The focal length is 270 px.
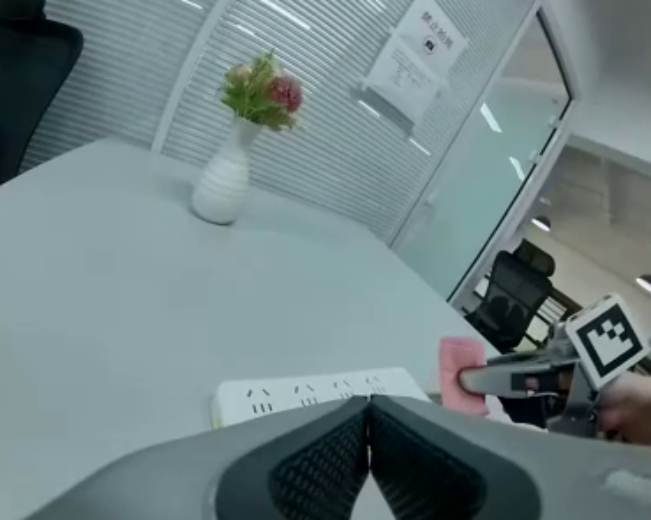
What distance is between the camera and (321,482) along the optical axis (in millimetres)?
70

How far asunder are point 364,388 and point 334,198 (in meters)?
0.95

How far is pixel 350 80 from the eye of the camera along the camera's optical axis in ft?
2.92

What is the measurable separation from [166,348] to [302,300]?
22.0 cm

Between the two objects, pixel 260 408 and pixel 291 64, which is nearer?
pixel 260 408

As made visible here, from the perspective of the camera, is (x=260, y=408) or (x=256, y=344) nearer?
(x=260, y=408)

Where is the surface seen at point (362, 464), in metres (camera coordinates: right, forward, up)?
(0.012, 0.093, -0.084)

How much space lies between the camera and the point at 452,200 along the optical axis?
1489 mm

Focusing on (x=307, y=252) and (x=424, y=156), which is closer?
(x=307, y=252)

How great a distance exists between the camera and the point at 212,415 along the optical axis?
191mm

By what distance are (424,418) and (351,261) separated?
0.62 metres

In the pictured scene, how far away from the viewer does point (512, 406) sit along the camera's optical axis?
224 millimetres

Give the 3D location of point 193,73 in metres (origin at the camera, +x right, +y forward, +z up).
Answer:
(-0.422, 0.704, 0.563)

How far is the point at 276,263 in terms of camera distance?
1.622 ft

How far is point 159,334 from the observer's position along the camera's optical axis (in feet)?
0.81

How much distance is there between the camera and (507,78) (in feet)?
3.83

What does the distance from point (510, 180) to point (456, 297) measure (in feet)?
3.30
